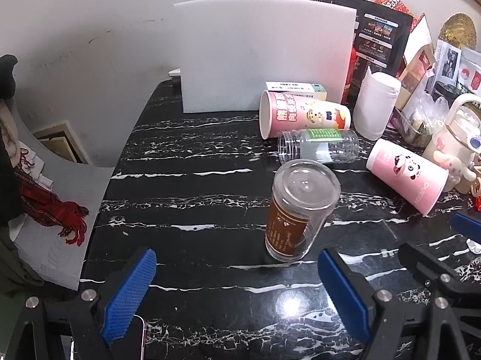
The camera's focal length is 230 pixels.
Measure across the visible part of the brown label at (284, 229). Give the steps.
Actual size: about 3.9 cm
Edges: (266, 220), (301, 238)
Apparent size = sqrt((301 - 266)^2 + (238 - 220)^2) = 39 px
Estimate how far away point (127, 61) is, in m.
0.567
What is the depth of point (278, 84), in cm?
41.4
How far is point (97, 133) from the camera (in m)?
0.761
